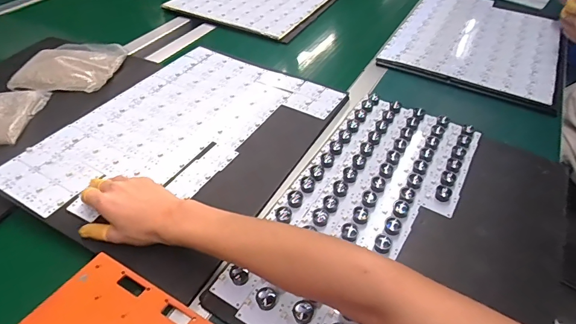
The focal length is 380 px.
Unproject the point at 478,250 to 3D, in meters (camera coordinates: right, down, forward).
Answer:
(0.256, 0.118, 0.506)

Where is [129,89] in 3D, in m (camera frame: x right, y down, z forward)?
(-0.296, -0.136, 0.720)

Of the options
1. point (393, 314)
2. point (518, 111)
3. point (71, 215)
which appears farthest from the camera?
point (518, 111)

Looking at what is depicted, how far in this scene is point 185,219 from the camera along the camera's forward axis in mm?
433

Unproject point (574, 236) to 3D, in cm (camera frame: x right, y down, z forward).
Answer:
(102.2, 26.6, 133.5)

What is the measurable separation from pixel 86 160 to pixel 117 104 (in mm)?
141

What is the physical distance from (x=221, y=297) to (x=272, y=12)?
785mm

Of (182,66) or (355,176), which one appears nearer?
(355,176)

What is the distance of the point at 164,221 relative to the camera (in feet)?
1.432

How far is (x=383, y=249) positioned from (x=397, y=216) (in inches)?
2.23

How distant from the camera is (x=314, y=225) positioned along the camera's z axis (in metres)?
0.508

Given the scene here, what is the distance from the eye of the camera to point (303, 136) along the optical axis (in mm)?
642

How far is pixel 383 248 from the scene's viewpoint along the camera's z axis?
483mm

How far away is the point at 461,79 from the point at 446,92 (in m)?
0.036

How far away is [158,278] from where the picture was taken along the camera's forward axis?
464mm

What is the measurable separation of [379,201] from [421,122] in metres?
0.219

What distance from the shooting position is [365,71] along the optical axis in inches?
31.72

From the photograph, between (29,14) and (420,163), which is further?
(29,14)

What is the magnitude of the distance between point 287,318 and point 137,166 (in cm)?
32.3

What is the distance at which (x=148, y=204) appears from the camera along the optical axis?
17.64 inches

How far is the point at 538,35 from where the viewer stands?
2.955ft

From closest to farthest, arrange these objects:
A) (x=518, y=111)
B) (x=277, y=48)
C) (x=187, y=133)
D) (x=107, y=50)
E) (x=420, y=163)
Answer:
(x=420, y=163), (x=187, y=133), (x=518, y=111), (x=107, y=50), (x=277, y=48)
